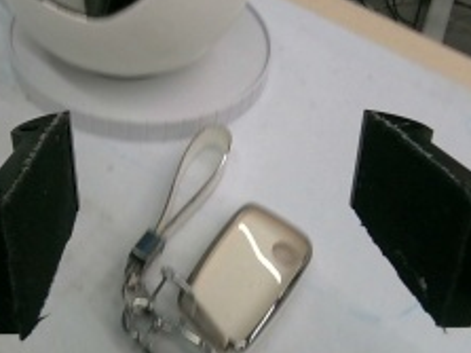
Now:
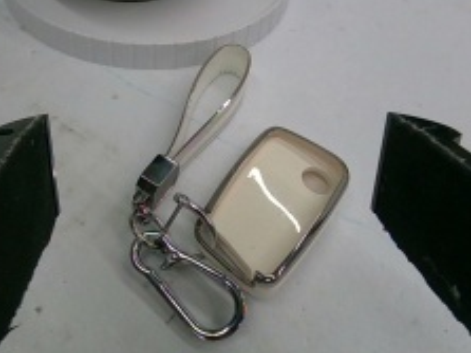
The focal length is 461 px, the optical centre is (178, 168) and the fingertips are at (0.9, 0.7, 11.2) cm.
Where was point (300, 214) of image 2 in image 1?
[270, 285]
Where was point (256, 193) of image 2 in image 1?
[232, 265]
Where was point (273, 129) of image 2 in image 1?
[249, 205]
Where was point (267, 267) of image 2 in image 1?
[239, 333]
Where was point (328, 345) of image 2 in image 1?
out of view
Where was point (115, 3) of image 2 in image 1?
[113, 81]
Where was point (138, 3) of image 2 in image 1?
[134, 81]
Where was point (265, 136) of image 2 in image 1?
[241, 211]
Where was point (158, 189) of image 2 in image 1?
[147, 262]
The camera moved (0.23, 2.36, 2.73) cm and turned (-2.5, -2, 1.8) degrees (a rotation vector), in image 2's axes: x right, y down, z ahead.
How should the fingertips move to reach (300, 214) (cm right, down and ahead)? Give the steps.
In image 1: (270, 285)
Lens distortion: small
Without the rotation = (270, 285) rotated by (2.5, 2, -1.8) degrees = (289, 261)
Shift in y = 261 - 214 = 47 px
Pixels from centre = 261 - 168 = 93 px
Depth = (focal length · move down - pixels from centre · move ahead) / shift = (461 · 2.36 - 93 · 2.73) / 47 = (1087.96 - 253.89) / 47 = 834.07 / 47 = 17.7 cm
Right of the camera = (x - centre x) · depth / focal length = (300 - 178) · 17.7 / 461 = 4.7 cm
Down from the camera = (y - centre y) · depth / focal length = (214 - 168) · 17.7 / 461 = 1.8 cm
From the fingertips = (right, down, depth) - fingertips = (4.7, 1.8, 17.7) - (0.9, 0.7, 11.2) = (3.8, 1.1, 6.5) cm
Between the fingers? no
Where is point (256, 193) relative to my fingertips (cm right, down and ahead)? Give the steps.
In image 1: (232, 265)
Lens distortion: small
Without the rotation = (232, 265) rotated by (2.5, 2, -1.8) degrees = (251, 243)
Shift in y = 243 - 193 = 50 px
Pixels from centre = 243 - 168 = 75 px
Depth = (focal length · move down - pixels from centre · move ahead) / shift = (461 · 2.36 - 75 · 2.73) / 50 = (1087.96 - 204.75) / 50 = 883.21 / 50 = 17.7 cm
Right of the camera = (x - centre x) · depth / focal length = (256 - 178) · 17.7 / 461 = 3.0 cm
Down from the camera = (y - centre y) · depth / focal length = (193 - 168) · 17.7 / 461 = 1.0 cm
From the fingertips = (right, down, depth) - fingertips = (3.0, 1.0, 17.7) - (0.9, 0.7, 11.2) = (2.1, 0.3, 6.5) cm
Between the fingers? no
